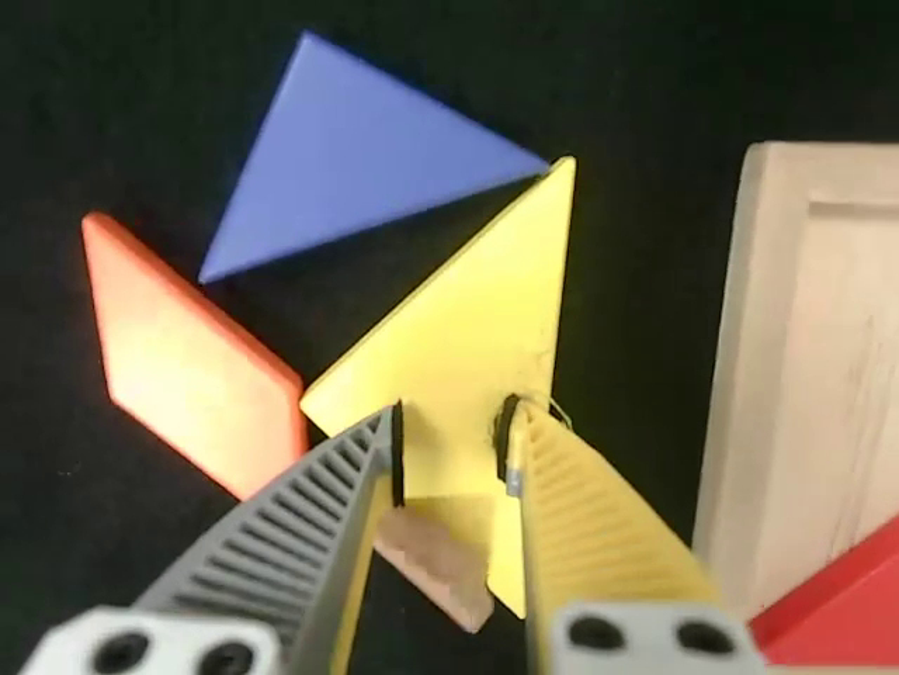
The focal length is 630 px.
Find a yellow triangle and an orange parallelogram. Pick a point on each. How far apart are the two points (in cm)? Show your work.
Yellow triangle: pixel (467, 343), depth ≈ 12.5 cm
Orange parallelogram: pixel (198, 380), depth ≈ 12.0 cm
Difference across the image ≈ 5.1 cm
Depth difference = 12.5 - 12.0 = 0.5 cm
Total distance = √(difference across the image² + depth difference²) = √(5.1² + 0.5²) = 5.1 cm
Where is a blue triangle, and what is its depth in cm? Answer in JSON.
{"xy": [357, 153], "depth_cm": 11.1}
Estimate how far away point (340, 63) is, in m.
0.107
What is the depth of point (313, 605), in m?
0.080
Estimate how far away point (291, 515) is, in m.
0.094
